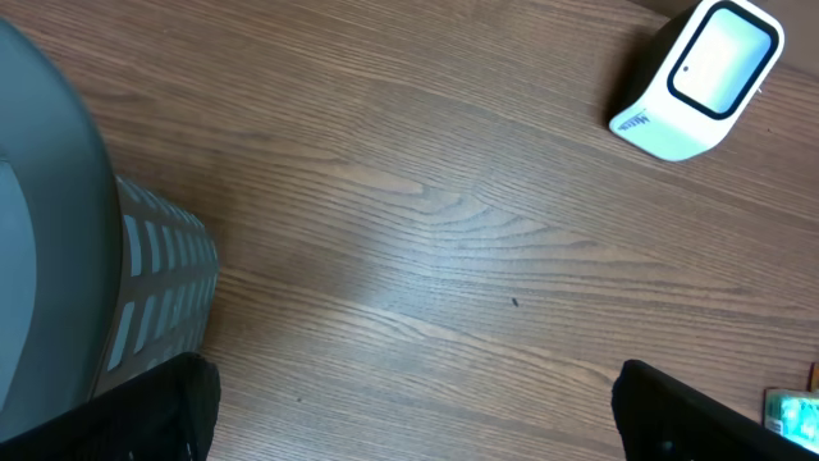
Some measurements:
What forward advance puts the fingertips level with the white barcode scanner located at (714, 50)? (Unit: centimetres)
~32.0 centimetres
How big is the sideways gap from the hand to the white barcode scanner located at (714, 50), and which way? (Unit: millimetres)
Right: 263 millimetres
